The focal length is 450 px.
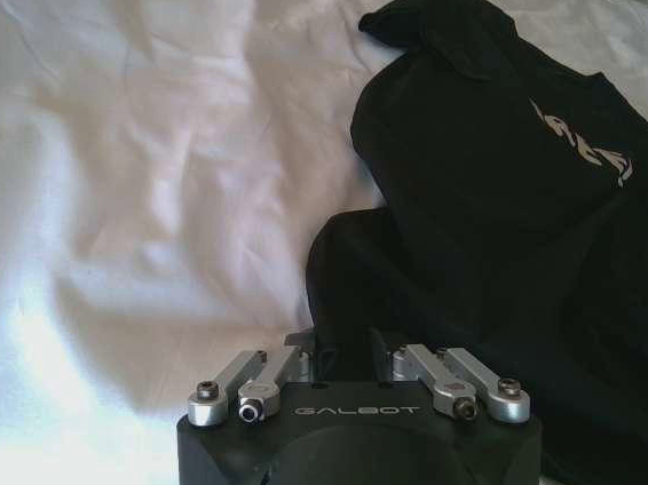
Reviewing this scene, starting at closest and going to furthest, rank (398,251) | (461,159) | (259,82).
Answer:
(398,251) < (259,82) < (461,159)

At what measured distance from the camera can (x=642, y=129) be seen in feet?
2.107

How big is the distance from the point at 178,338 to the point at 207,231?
5.7 cm

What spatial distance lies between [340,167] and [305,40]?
140 mm

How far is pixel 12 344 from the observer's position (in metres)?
0.166

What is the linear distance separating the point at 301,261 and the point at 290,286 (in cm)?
1.8

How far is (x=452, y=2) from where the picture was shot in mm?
521

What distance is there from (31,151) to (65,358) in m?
0.106

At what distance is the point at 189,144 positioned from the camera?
0.255 meters

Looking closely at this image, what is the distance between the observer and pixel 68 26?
0.257 m

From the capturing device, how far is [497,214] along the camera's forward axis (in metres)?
0.364

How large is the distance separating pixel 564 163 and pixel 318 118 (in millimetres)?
292

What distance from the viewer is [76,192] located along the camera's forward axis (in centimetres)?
20.9

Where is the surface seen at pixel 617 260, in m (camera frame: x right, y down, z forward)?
(0.271, 0.016, 0.417)

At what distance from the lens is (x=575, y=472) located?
0.740ft

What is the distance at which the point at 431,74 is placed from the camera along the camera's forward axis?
1.370 ft

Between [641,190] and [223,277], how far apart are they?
526 mm

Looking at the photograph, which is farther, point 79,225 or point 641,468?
point 641,468

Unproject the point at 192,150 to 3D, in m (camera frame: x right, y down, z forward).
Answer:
(-0.074, -0.052, 0.253)

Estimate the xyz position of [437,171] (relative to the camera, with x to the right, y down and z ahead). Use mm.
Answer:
(88, -55, 349)

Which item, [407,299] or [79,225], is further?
[407,299]

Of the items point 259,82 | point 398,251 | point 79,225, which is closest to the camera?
point 79,225
